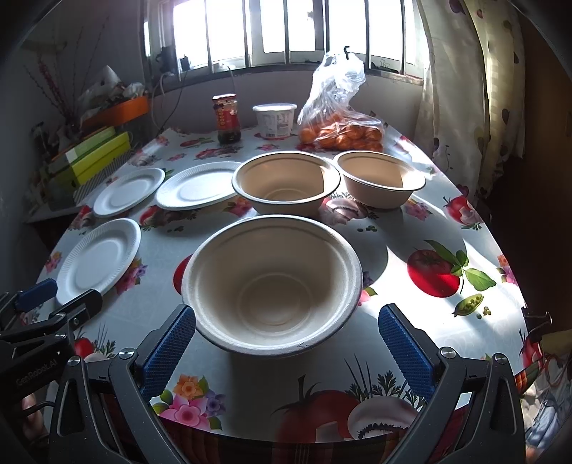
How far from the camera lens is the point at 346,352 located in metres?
0.149

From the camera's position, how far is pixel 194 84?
0.606 meters

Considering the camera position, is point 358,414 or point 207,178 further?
point 207,178

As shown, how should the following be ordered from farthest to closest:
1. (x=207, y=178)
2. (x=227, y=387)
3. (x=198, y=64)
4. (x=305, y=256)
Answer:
(x=198, y=64) > (x=207, y=178) > (x=305, y=256) > (x=227, y=387)

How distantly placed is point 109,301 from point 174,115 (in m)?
0.785

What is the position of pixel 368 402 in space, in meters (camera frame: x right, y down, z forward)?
(0.058, 0.112, 0.116)

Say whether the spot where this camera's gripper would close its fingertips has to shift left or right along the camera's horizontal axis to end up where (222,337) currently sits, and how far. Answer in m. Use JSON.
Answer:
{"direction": "left", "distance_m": 0.039}

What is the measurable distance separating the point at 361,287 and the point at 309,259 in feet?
0.210

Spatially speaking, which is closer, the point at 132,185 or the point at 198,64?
the point at 132,185

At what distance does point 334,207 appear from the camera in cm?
28.9

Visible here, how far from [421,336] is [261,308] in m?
0.134

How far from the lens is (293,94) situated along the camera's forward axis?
0.640 m

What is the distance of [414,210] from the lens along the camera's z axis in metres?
0.280

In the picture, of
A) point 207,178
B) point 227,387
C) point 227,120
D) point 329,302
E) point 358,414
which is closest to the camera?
point 358,414

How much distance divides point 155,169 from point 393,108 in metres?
0.788

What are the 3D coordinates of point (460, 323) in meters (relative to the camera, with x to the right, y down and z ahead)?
(0.166, 0.077, 0.149)

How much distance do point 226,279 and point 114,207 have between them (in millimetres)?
337

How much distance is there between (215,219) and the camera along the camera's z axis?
28.1 cm

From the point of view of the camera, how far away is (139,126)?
2.080 feet

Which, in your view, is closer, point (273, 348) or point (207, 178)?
point (273, 348)

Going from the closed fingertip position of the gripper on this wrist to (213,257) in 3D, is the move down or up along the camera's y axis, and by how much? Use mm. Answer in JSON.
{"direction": "up", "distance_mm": 24}

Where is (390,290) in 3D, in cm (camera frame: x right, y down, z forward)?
(9.9, 4.5, 18.7)

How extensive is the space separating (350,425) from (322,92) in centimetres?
56.2

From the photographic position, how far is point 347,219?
0.881 ft

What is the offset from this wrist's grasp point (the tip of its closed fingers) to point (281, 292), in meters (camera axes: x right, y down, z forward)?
(-0.005, 0.008, 0.064)

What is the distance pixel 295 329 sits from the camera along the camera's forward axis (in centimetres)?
16.5

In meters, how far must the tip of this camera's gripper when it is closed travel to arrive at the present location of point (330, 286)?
0.057
